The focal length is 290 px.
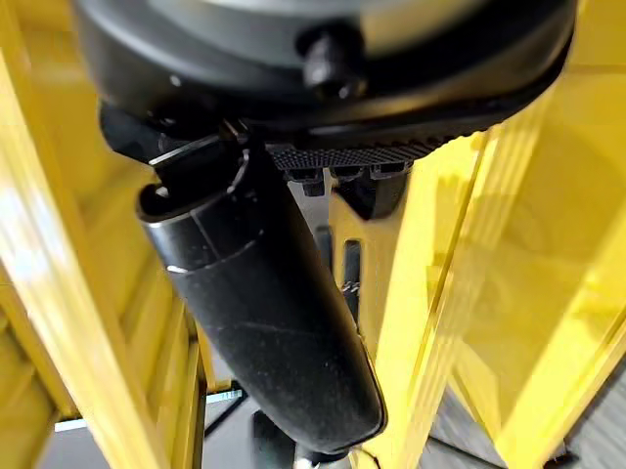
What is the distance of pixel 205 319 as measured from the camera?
0.212 feet

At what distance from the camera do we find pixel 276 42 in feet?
0.141

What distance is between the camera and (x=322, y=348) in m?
0.072

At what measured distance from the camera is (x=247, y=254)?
6.0 cm

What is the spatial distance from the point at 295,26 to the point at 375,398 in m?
0.097

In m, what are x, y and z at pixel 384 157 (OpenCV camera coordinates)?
(0.020, -0.025, 0.084)

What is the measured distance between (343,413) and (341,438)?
0.033ft

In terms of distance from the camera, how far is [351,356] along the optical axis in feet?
0.263

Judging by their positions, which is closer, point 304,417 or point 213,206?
point 213,206

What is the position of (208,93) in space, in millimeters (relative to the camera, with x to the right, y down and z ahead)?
(-18, -26, 50)

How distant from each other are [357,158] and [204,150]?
41 millimetres

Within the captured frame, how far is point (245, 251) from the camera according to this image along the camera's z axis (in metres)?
0.060

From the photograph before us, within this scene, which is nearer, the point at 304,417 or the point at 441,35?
the point at 441,35

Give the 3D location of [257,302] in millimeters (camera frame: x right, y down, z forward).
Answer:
(-12, 13, 64)

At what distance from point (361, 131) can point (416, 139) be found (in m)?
0.016

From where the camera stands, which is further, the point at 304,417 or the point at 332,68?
the point at 304,417

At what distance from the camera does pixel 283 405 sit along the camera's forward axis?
0.075 m

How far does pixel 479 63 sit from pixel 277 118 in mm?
35

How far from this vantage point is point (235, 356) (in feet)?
0.221

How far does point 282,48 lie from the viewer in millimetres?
44
